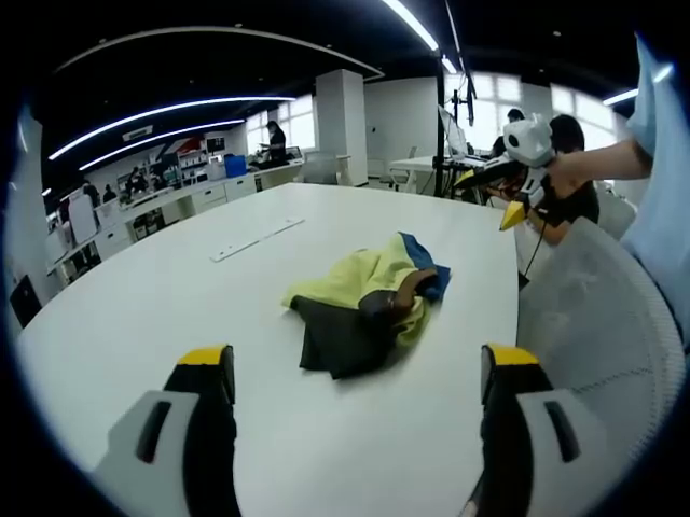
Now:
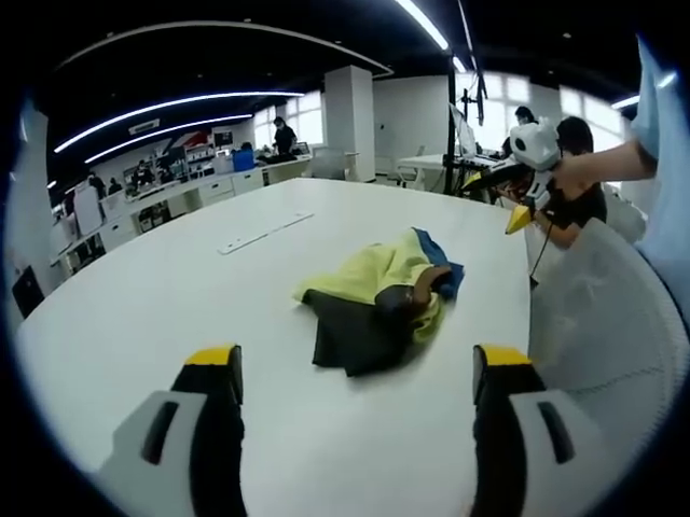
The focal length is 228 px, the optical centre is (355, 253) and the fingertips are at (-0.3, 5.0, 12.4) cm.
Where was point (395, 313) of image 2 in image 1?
[377, 318]
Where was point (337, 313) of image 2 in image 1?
[322, 319]
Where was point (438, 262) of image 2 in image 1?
[423, 265]
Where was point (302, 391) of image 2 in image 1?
[291, 394]
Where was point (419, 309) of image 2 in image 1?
[402, 313]
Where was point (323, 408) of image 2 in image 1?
[311, 411]
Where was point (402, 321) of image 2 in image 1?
[385, 325]
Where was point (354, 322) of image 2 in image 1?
[336, 328]
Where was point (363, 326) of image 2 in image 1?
[347, 331]
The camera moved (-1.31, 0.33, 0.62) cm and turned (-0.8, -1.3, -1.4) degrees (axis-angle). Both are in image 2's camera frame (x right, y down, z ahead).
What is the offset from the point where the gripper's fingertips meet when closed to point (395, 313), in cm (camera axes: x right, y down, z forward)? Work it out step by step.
In image 1: (377, 318)
Lens distortion: too large to triangulate
Estimated depth ~ 22.3 cm
Right of the camera ~ 4.1 cm
Down from the camera ~ 6.1 cm
Offset = (right, down, depth) - fingertips = (4.1, 6.1, 22.3) - (-0.3, 5.0, 12.4) = (4.4, 1.1, 9.9) cm
Is that point where the fingertips would close? no
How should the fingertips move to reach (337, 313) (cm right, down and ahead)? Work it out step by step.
In image 1: (322, 319)
Lens distortion: too large to triangulate
Estimated depth ~ 25.1 cm
Right of the camera ~ -2.0 cm
Down from the camera ~ 6.9 cm
Offset = (right, down, depth) - fingertips = (-2.0, 6.9, 25.1) - (-0.3, 5.0, 12.4) = (-1.7, 1.9, 12.7) cm
Is that point where the fingertips would close? no
